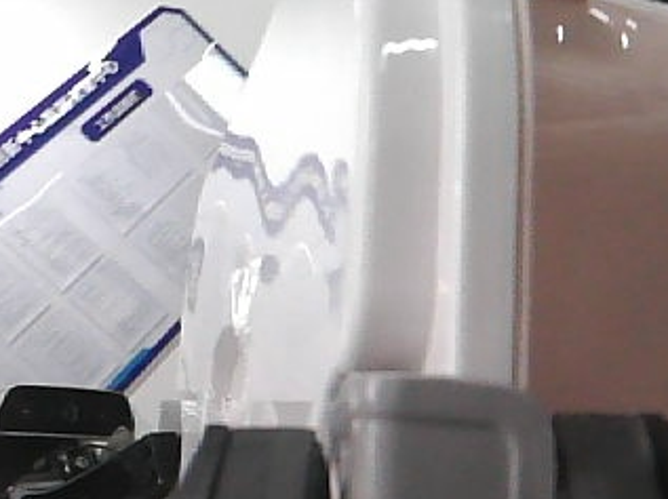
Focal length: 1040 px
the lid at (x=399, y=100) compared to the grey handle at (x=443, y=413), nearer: the grey handle
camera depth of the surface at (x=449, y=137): 13 cm
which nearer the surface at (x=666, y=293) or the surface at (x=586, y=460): the surface at (x=586, y=460)
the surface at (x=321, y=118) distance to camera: 16 cm
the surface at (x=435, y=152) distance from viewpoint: 13 cm
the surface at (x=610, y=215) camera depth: 15 cm
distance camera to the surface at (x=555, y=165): 15 cm
